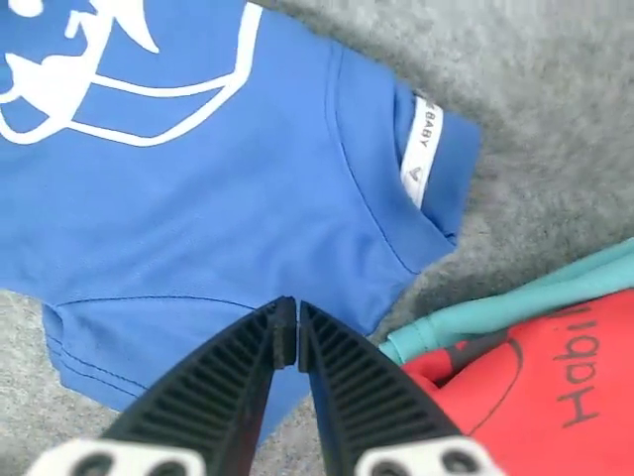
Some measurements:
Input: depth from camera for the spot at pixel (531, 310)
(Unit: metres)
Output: 0.184 m
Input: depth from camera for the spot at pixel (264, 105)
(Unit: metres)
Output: 0.169 m
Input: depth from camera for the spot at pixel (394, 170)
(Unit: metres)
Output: 0.169 m
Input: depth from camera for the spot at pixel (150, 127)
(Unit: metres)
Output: 0.176 m
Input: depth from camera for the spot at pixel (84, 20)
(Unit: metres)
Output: 0.160 m
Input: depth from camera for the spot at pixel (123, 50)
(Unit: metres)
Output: 0.164 m
